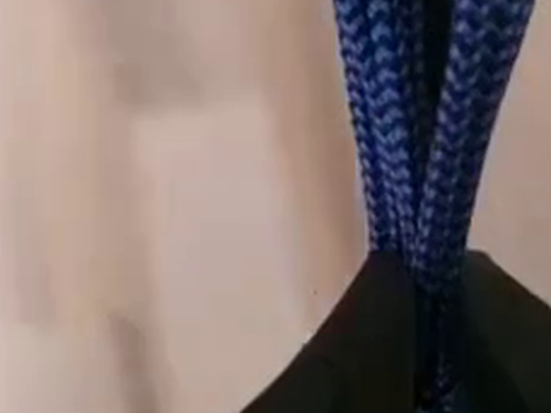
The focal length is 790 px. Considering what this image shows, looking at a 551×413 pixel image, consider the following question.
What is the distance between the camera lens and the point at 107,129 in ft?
0.71

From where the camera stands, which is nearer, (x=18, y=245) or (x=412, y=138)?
(x=412, y=138)

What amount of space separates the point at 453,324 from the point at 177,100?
135 millimetres

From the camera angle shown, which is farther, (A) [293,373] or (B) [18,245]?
(B) [18,245]

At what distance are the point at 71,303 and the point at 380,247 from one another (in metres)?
0.14

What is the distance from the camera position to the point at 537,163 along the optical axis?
176mm

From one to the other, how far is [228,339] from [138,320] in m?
0.03

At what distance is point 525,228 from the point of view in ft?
0.58

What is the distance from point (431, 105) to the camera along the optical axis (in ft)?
0.31

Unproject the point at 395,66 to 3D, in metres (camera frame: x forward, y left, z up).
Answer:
(0.091, -0.014, 0.017)

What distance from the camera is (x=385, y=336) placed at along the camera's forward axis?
77 mm

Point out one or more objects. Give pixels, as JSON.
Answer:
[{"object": "blue cable", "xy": [426, 3]}]

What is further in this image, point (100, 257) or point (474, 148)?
point (100, 257)

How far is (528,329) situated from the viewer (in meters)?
0.08

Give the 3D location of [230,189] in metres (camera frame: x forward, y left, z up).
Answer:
(0.204, 0.011, 0.005)

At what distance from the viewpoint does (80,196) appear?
0.22 meters

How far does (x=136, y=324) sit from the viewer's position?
0.709ft
